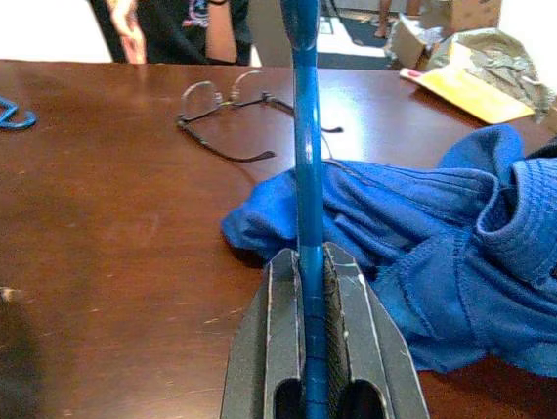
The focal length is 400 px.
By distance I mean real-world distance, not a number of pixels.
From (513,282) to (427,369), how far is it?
0.079 m

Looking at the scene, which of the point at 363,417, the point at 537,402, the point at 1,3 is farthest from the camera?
the point at 1,3

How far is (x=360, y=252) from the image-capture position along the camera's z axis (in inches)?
10.50

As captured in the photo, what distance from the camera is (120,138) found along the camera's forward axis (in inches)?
17.29

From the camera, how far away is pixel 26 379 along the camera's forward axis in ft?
0.756

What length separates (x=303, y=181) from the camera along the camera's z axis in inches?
3.79

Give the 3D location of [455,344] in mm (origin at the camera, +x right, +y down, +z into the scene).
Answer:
(100, 76, 226)

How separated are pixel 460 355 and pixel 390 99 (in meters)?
0.423

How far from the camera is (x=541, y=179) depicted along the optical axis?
0.671ft

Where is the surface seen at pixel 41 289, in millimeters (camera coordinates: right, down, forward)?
(-166, 56, 278)

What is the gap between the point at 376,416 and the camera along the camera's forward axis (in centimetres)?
6.5

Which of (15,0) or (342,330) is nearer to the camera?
(342,330)

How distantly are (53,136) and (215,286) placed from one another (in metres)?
0.277

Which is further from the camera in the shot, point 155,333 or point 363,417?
point 155,333

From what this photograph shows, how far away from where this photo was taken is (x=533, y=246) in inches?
7.77

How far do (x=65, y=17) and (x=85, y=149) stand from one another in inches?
17.00

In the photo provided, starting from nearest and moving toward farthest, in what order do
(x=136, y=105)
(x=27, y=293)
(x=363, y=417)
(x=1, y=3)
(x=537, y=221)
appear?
(x=363, y=417) → (x=537, y=221) → (x=27, y=293) → (x=136, y=105) → (x=1, y=3)

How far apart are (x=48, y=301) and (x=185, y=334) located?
0.099 metres

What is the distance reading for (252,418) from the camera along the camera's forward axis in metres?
0.063

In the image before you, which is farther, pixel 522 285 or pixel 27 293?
pixel 27 293

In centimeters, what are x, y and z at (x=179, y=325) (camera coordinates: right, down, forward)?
(-6.7, 7.7, 26.6)

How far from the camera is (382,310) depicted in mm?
82

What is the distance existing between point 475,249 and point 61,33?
0.767 metres
